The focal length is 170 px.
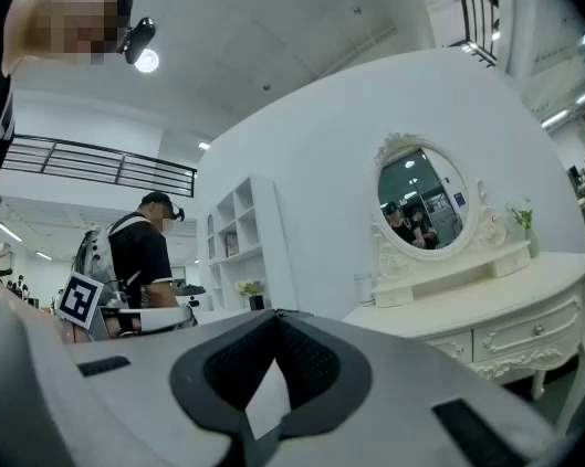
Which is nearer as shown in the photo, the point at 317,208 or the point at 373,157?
the point at 373,157

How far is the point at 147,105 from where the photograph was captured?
2.685 metres

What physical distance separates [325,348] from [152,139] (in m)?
5.218

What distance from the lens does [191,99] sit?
3.313 m

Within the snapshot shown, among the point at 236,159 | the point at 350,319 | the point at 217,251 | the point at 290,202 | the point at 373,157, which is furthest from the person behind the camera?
the point at 236,159

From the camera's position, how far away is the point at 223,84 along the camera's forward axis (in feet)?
10.762

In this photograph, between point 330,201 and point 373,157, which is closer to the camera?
point 373,157

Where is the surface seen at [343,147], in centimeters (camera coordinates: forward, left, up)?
(107.8, -36.9, 60.4)

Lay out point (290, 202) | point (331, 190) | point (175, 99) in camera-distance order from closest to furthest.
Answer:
point (331, 190) < point (290, 202) < point (175, 99)

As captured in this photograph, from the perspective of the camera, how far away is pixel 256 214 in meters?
1.239

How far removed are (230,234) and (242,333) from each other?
172.2 cm

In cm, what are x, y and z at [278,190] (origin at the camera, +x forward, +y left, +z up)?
(148.0, 12.8, 39.5)

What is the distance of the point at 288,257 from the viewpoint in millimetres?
1334

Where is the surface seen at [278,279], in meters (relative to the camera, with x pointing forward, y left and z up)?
(1.179, 0.101, -0.337)

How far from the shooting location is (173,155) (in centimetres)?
348.7

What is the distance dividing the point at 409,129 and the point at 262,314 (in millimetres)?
1196

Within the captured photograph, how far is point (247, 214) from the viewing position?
134.8 centimetres

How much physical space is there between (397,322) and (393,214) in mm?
574

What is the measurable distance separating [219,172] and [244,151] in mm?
710

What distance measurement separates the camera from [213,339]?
0.221 feet

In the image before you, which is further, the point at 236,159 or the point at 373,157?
the point at 236,159

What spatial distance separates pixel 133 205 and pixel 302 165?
3.050 meters

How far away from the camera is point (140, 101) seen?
2.504 metres
